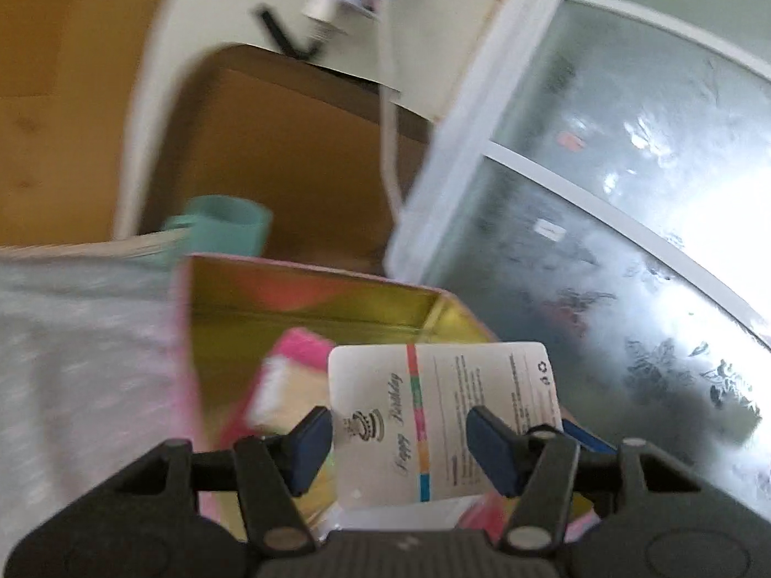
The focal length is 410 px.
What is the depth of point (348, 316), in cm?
44.4
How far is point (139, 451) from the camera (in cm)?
21.4
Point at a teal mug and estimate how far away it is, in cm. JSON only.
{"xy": [220, 223], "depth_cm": 35.3}
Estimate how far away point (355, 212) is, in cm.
52.9
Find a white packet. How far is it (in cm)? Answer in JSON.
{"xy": [401, 402], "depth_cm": 16.0}
